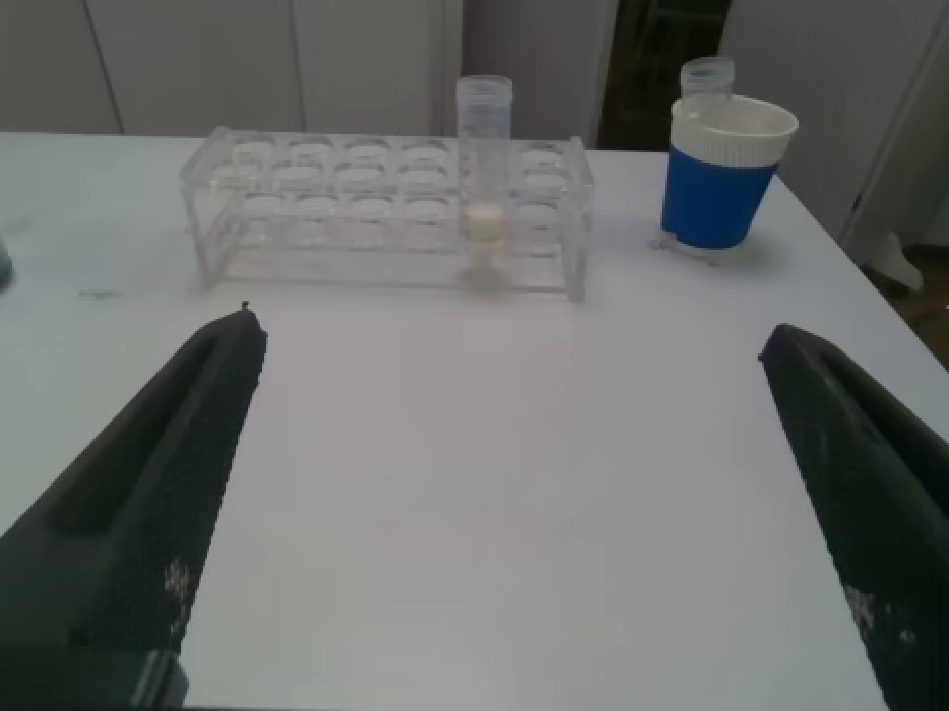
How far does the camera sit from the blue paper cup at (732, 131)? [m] 0.431 meters
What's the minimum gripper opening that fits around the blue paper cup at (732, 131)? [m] 0.061 meters
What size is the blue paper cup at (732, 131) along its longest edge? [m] 0.100 meters
